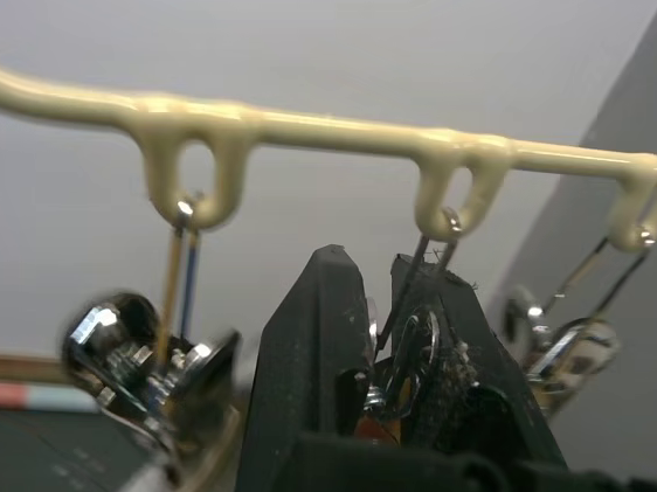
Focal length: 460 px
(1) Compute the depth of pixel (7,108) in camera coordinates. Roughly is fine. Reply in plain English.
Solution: Pixel (7,108) lies at roughly 3 in from the camera.
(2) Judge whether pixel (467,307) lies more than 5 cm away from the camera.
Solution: Yes.
